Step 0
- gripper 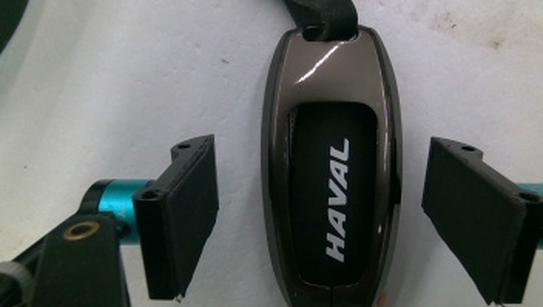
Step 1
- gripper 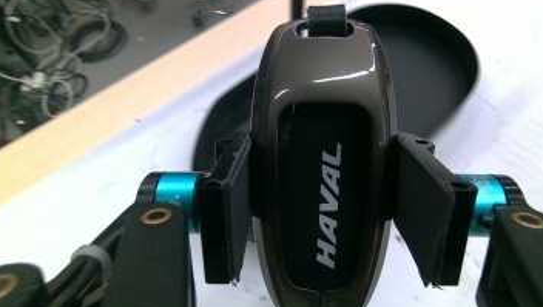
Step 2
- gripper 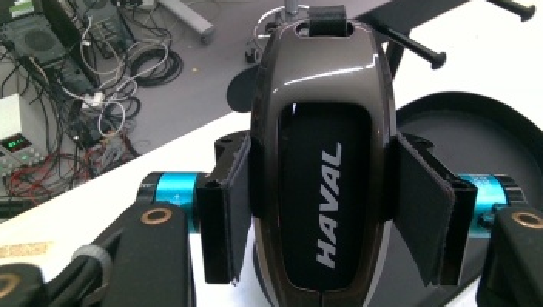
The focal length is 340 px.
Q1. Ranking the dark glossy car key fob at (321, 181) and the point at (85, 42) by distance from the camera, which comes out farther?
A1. point at (85, 42)

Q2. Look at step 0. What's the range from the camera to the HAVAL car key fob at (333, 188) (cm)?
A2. 9.8

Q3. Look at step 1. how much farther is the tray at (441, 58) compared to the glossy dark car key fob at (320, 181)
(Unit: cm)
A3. 26.1

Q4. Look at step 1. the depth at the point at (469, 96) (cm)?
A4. 28.8

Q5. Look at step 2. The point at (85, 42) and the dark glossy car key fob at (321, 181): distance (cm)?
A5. 151.3

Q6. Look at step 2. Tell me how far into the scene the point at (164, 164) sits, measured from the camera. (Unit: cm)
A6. 38.3

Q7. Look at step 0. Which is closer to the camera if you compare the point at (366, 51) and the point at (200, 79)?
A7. point at (366, 51)

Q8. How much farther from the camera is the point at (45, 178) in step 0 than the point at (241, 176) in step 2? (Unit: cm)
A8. 4.7

